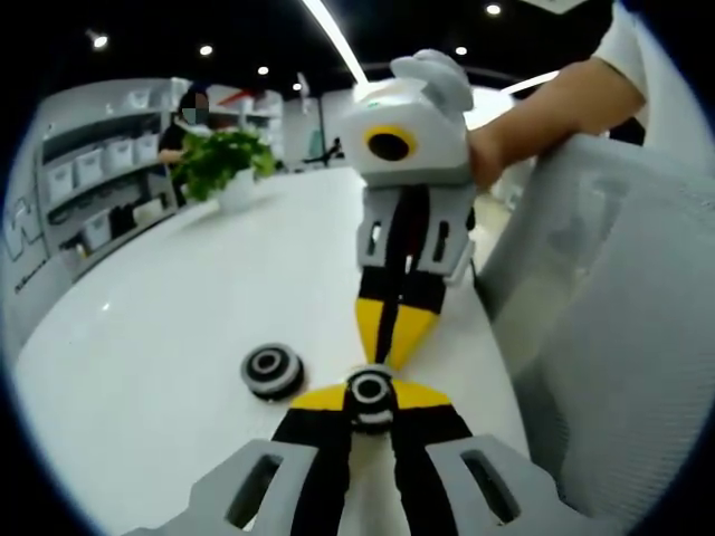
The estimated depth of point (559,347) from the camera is 134 mm.
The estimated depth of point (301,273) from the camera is 284 mm.
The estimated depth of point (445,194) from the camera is 139 mm.
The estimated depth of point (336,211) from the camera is 524 mm.
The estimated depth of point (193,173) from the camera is 529 mm.
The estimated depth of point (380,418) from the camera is 109 mm.
